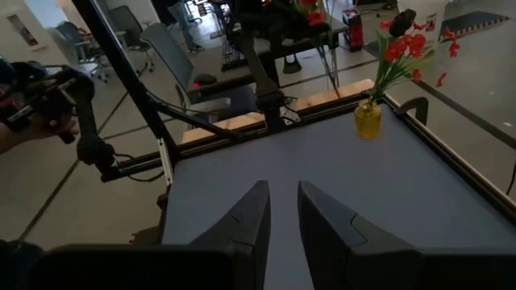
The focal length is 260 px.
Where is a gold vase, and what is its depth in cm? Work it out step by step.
Location: (368, 111)
Edges: (367, 102), (367, 138)
Size in pixels = 138 − 102 = 36 px
Physical size ≈ 10.3 cm
Distance = focal length × physical size ÷ size in pixels = 260 × 10.3 ÷ 36 = 74.4 cm
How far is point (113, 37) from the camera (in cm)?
66.5
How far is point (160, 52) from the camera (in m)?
1.445
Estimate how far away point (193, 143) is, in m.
0.942
